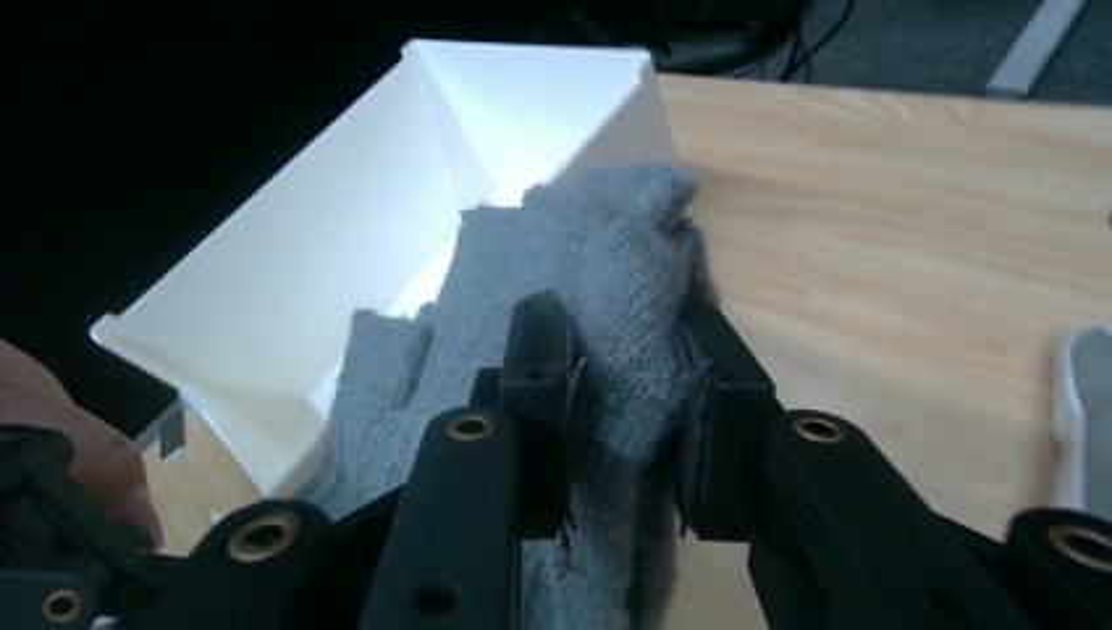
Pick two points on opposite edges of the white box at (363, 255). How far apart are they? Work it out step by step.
Real span ≈ 32.2 cm
Endpoints: (191, 405), (598, 51)
Apparent span = sqrt((598 - 191)^2 + (405 - 51)^2) = 539 px
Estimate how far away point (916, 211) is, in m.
0.348
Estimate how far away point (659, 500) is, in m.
0.089
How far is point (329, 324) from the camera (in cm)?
42.8
